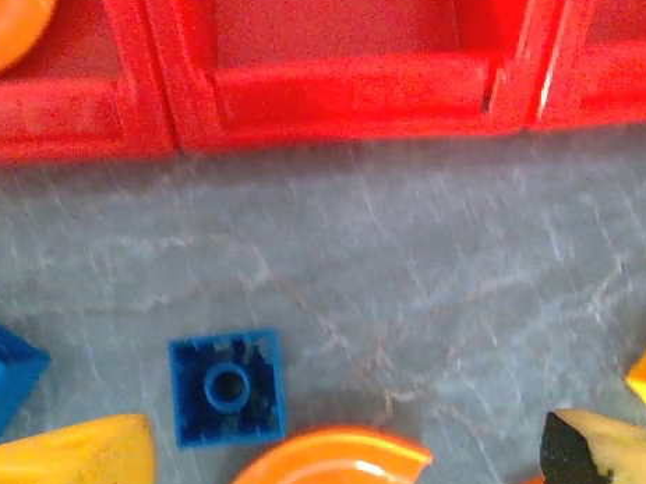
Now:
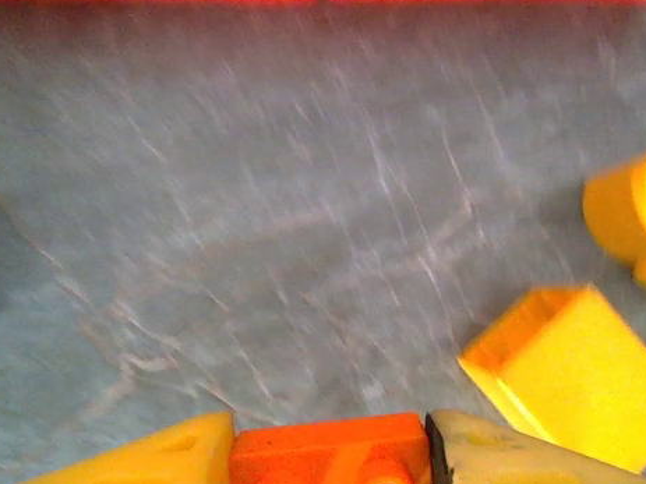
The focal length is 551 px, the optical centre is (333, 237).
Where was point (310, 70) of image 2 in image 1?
[496, 172]
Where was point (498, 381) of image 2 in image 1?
out of view
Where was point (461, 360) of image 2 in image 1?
[627, 379]
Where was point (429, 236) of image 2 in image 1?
[593, 289]
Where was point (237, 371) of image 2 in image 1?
[467, 397]
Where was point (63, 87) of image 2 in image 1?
[321, 195]
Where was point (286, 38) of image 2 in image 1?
[477, 150]
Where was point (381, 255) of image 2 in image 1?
[561, 306]
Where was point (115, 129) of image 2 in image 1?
[362, 224]
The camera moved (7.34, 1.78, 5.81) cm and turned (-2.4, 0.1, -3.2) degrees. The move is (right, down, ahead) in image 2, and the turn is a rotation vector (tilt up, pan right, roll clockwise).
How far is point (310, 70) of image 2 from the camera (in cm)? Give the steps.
Same point in image 1: (496, 172)
Lens distortion: small
Corrected for the turn = (496, 172) rotated by (2.4, -0.1, 3.2) degrees = (500, 158)
Shift in x = 500 - 310 = 190 px
Pixels from centre = 500 - 333 = 167 px
Depth = (focal length * move right - pixels from centre * move ahead) / shift = (551 * 7.34 - 167 * 5.81) / 190 = (4044.34 - 970.27) / 190 = 3074.07 / 190 = 16.2 cm
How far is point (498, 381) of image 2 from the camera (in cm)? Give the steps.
Same point in image 1: out of view, so can't triangulate
Estimated depth: about 12.4 cm
